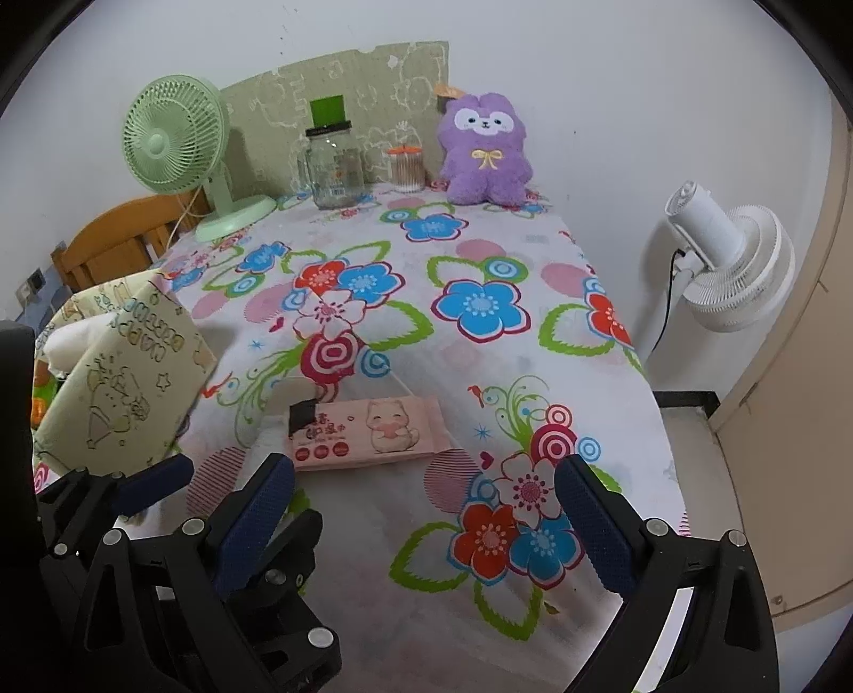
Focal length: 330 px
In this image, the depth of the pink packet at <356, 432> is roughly 17.4 cm.
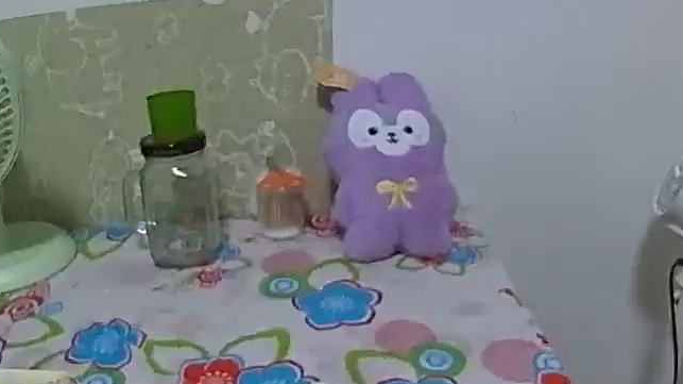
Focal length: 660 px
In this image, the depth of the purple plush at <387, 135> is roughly 70.5 cm.
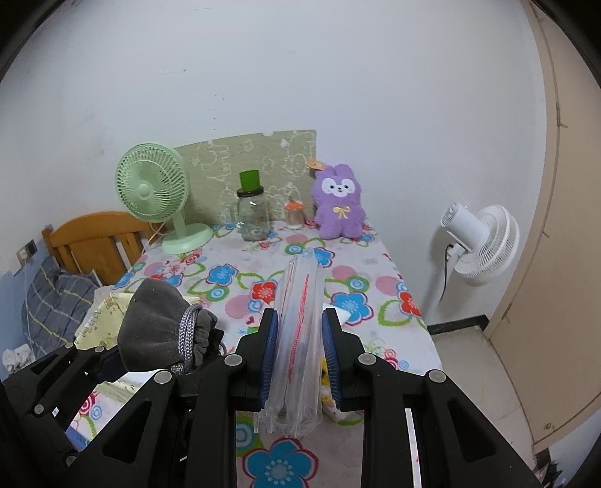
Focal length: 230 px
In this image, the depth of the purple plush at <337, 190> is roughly 59.1 cm.
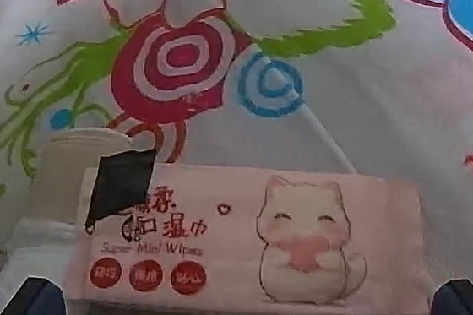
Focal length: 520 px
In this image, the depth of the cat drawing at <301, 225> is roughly 13.0 cm.
